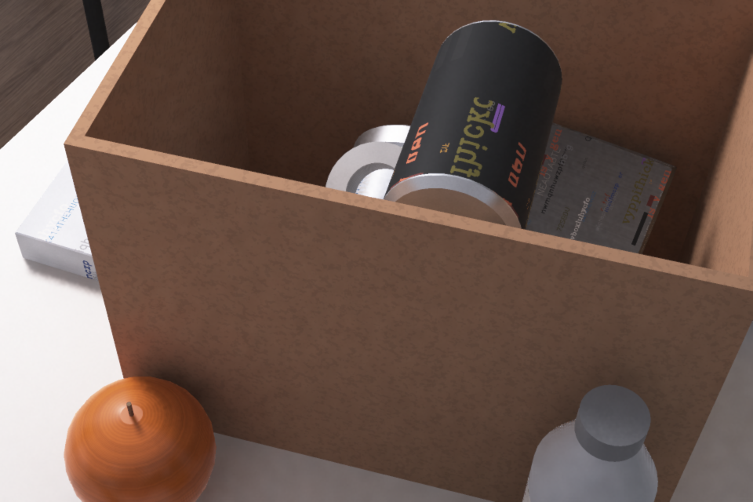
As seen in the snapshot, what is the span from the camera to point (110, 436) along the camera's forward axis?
1.941 feet

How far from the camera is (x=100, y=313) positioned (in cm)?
72.7

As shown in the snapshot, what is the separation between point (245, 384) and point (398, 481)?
10.5cm

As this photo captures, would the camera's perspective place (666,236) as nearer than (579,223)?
No

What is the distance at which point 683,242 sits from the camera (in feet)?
2.426

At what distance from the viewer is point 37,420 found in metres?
0.678

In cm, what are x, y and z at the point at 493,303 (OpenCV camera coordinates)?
(5.1, 2.3, 51.9)

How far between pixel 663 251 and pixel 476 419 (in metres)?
0.221

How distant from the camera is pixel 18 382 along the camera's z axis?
27.31 inches

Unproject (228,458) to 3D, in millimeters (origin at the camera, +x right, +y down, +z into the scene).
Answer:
(-83, 117, 665)

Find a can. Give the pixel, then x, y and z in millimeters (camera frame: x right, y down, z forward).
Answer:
[481,125], at (47, -57, 534)

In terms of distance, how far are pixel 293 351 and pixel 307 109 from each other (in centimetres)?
20.2

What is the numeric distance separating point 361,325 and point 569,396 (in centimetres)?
10.4

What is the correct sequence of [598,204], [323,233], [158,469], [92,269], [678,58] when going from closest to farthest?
1. [323,233]
2. [158,469]
3. [678,58]
4. [598,204]
5. [92,269]

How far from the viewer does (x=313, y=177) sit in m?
0.784

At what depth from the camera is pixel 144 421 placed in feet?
1.955

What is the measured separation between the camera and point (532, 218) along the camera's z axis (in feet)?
2.274

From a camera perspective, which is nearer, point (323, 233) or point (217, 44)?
point (323, 233)
